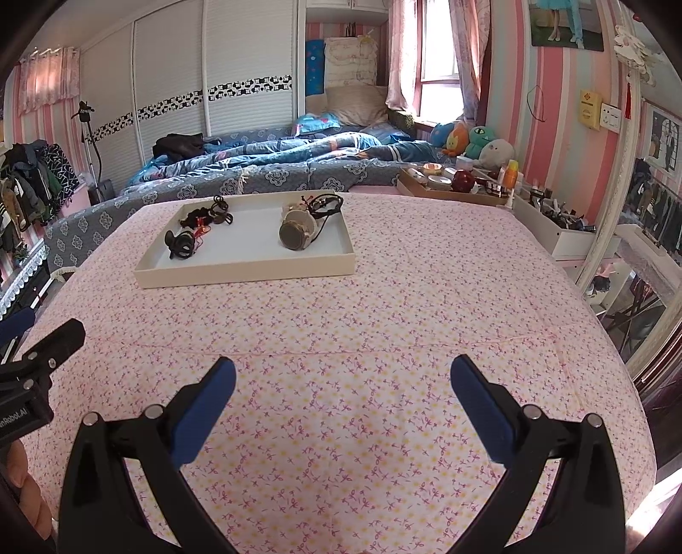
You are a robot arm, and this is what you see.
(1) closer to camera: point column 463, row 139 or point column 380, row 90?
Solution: Point column 463, row 139 is closer.
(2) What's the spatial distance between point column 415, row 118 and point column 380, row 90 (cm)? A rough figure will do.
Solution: Close to 69 cm.
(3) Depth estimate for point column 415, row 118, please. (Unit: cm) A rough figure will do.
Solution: Close to 186 cm.
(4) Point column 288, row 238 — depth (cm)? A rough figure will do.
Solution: I'd say 39 cm.
